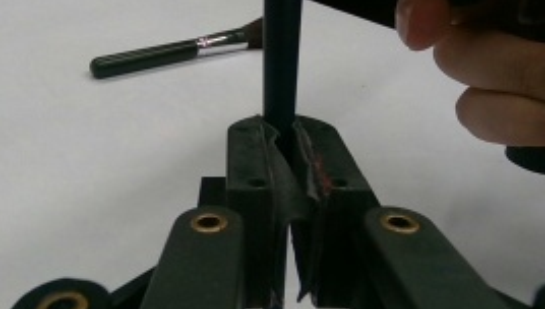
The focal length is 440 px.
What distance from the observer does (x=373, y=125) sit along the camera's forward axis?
11.05 inches

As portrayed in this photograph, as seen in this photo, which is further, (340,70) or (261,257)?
(340,70)

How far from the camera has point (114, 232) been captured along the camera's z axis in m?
0.168

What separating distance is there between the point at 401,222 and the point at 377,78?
286 millimetres

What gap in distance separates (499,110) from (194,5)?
29.8cm

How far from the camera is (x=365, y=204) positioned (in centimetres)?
7.1

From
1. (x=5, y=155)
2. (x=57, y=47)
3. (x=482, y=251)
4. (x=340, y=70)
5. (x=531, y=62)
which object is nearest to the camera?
(x=531, y=62)

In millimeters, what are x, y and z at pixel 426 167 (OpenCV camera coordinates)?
(85, 7, 255)

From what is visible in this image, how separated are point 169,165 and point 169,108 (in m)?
0.051

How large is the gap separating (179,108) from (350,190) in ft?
0.633

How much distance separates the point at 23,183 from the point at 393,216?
0.531 feet

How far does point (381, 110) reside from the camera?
0.300m

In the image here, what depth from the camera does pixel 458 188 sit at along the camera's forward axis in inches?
9.65

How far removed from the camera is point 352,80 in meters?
0.328

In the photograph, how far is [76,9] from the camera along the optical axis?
33.1cm

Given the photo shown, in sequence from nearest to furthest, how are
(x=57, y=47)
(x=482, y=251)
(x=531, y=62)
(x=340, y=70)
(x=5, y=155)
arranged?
1. (x=531, y=62)
2. (x=5, y=155)
3. (x=482, y=251)
4. (x=57, y=47)
5. (x=340, y=70)

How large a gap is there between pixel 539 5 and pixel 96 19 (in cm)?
28.9

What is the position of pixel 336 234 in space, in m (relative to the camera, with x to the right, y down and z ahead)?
(0.010, 0.013, 0.072)

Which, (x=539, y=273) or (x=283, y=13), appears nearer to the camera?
(x=283, y=13)

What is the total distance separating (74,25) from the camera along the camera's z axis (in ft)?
1.004

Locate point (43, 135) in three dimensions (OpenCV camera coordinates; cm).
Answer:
(-11.0, -0.9, 20.4)

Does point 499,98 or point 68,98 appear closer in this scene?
point 499,98

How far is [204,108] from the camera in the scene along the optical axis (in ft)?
0.834
